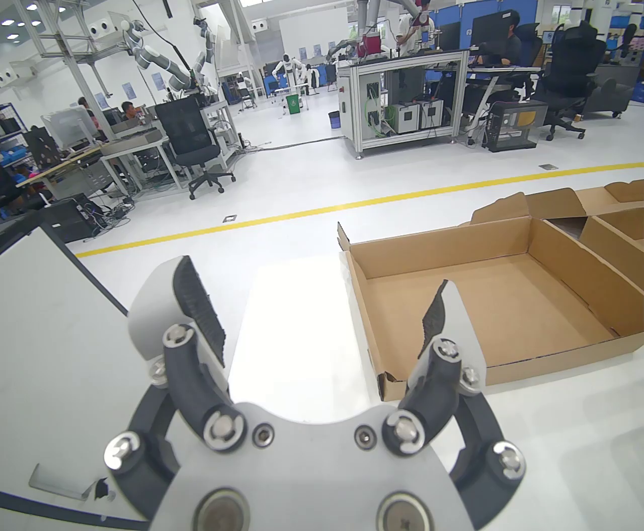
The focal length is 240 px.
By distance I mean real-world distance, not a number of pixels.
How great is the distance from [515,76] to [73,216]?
5.04 m

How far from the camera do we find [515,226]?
0.39 metres

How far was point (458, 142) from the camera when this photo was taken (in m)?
2.78

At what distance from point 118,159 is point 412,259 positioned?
4344 millimetres

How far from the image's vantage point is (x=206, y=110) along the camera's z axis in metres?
2.88

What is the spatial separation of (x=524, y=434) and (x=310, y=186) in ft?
8.36

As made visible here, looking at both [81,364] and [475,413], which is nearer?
[475,413]

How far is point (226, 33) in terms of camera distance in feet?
17.32

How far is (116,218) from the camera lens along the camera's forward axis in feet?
9.32

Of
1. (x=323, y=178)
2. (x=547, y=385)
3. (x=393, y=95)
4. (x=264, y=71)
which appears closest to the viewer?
(x=547, y=385)

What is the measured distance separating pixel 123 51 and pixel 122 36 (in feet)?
2.32

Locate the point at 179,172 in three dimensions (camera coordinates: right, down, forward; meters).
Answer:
(-1.960, -1.419, 3.446)

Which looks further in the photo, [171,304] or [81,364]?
[81,364]

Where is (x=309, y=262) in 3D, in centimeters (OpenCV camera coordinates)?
(-0.9, -1.4, 49.5)

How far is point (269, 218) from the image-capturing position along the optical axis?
213.0 centimetres

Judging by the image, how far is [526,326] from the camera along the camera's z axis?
303mm

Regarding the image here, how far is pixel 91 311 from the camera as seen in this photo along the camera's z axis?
457 millimetres
